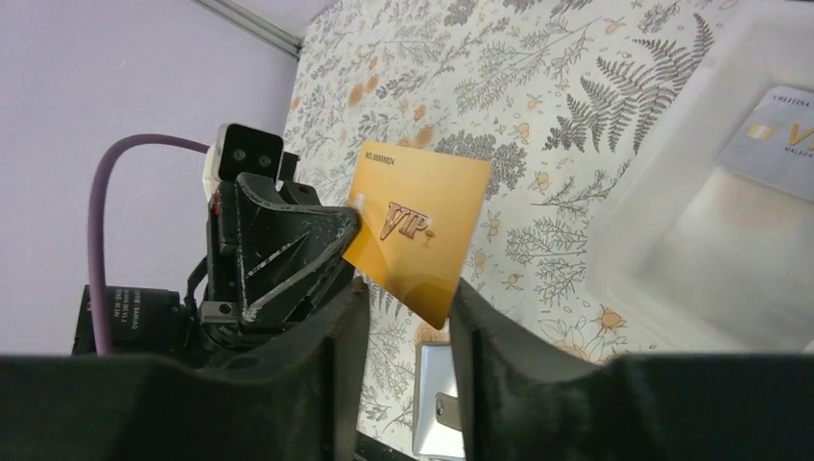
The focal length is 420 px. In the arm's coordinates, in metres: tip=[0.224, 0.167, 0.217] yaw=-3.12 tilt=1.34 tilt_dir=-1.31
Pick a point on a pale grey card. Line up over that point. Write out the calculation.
Pale grey card: at (774, 140)
Where the gripper would land: (408, 286)
Error right in the picture ≈ 0.104 m
Error up in the picture ≈ 0.102 m
Picture right, in the arm's axes = (cos(yaw), sin(yaw)) = (cos(-3.12), sin(-3.12)) = (-1.000, -0.022)
Picture up, in the arm's axes = (-sin(yaw), cos(yaw)) = (0.022, -1.000)
Move = error right × picture right + error up × picture up = 0.104 × (-1.000, -0.022) + 0.102 × (0.022, -1.000) = (-0.102, -0.104) m
Target = tip + move = (0.224, 0.167) + (-0.102, -0.104) = (0.122, 0.063) m
Length of the move = √((-0.102)² + (-0.104)²) = 0.146 m
Lined up before the move (within 0.02 m)? 0.146 ≥ 0.02, so no
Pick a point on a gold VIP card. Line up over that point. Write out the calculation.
Gold VIP card: at (419, 230)
Where the gripper would land: (408, 286)
Error right in the picture ≈ 0.011 m
Error up in the picture ≈ 0.017 m
Picture right, in the arm's axes = (cos(yaw), sin(yaw)) = (cos(-3.12), sin(-3.12)) = (-1.000, -0.022)
Picture up, in the arm's axes = (-sin(yaw), cos(yaw)) = (0.022, -1.000)
Move = error right × picture right + error up × picture up = 0.011 × (-1.000, -0.022) + 0.017 × (0.022, -1.000) = (-0.011, -0.017) m
Target = tip + move = (0.224, 0.167) + (-0.011, -0.017) = (0.213, 0.150) m
Length of the move = √((-0.011)² + (-0.017)²) = 0.02025 m
Lined up before the move (within 0.02 m)? 0.02025 ≥ 0.02, so no
